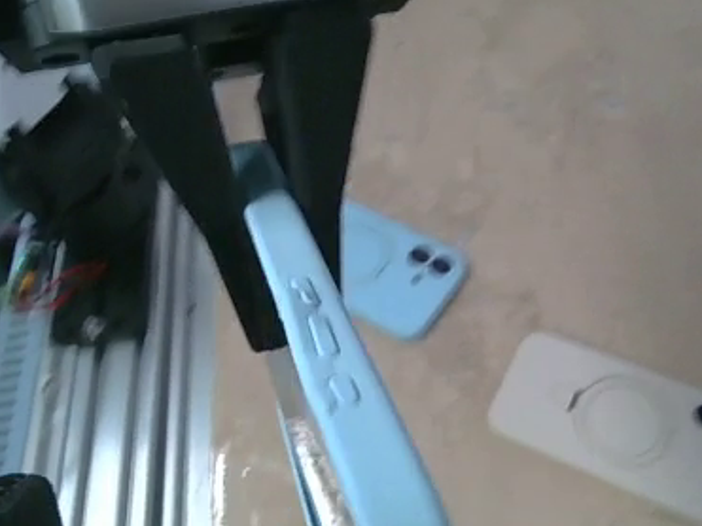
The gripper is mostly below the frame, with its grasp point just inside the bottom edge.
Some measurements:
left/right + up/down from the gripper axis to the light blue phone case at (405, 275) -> The sideways and vertical offset from the gripper's axis to the light blue phone case at (405, 275) is 0.010 m right and 0.164 m down.
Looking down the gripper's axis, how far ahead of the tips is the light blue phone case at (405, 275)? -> About 0.390 m.
